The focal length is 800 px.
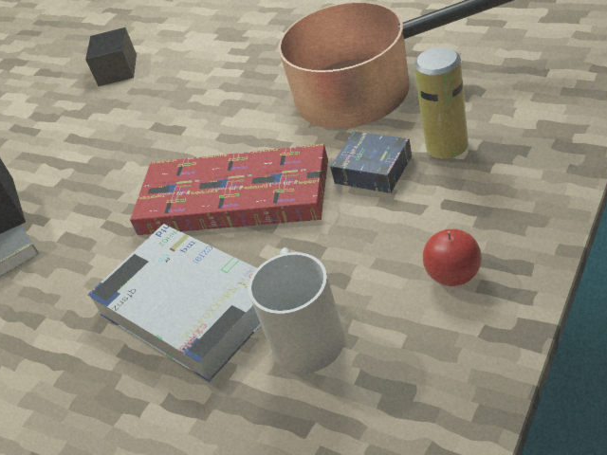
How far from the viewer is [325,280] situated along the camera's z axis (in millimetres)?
762

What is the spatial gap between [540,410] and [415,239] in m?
0.939

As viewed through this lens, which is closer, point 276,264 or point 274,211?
point 276,264

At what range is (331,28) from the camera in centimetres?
115.9

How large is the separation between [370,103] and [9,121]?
2.008 feet

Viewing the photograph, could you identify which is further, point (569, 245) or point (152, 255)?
point (152, 255)

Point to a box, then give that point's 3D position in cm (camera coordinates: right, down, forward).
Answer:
(232, 190), at (-8.9, -4.7, 99.7)

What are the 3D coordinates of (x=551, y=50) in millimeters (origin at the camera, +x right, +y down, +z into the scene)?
(343, -245, 1110)

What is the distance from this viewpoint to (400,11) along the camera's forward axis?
126.9 cm

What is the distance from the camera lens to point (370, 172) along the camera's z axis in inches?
37.96

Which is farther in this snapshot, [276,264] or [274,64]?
[274,64]

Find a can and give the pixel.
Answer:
(442, 101)

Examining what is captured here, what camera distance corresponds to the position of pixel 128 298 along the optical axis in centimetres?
89.2

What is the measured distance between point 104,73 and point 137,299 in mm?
540

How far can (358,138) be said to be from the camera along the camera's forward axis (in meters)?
1.015

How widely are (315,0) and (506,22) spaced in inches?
13.35

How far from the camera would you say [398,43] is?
104.4 cm

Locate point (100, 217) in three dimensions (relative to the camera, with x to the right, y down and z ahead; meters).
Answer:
(-0.273, -0.013, 1.062)

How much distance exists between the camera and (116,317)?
35.41 inches
